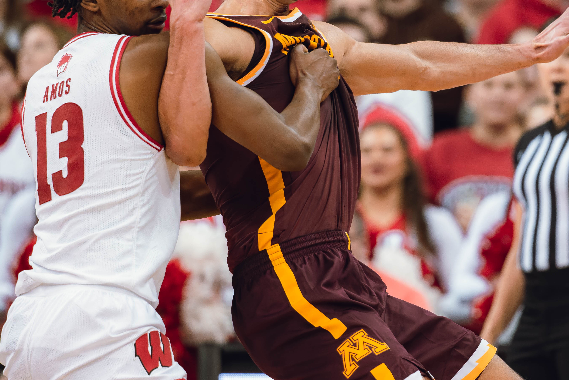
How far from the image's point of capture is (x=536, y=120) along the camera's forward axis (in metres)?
14.1

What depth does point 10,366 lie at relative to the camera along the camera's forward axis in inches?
332

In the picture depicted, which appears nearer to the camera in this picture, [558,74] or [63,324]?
[63,324]

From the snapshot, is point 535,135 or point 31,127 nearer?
point 31,127

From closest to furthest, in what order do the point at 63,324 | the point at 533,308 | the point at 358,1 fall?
the point at 63,324
the point at 533,308
the point at 358,1

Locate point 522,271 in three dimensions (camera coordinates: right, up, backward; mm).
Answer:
(979, -333, -11553)

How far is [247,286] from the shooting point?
8929 mm

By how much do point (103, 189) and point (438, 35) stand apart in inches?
353

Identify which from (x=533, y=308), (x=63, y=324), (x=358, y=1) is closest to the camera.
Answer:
(x=63, y=324)

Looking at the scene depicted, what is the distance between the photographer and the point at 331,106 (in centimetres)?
925

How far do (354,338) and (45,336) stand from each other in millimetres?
975

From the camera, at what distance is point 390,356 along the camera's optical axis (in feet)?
27.8

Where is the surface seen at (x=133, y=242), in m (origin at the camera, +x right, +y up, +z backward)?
(-0.45, -0.16, -8.41)

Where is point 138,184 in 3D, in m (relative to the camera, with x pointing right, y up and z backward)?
(-0.43, 0.02, -8.39)

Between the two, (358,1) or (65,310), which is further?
(358,1)

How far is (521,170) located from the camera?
11.5 metres

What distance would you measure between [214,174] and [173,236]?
15.2 inches

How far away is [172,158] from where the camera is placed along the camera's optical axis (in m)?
8.53

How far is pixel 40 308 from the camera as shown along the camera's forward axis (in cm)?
830

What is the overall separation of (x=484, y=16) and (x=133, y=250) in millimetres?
10234

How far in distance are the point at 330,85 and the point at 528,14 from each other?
28.5 ft

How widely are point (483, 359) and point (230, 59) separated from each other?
128 centimetres

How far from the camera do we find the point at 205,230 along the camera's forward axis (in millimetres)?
13143
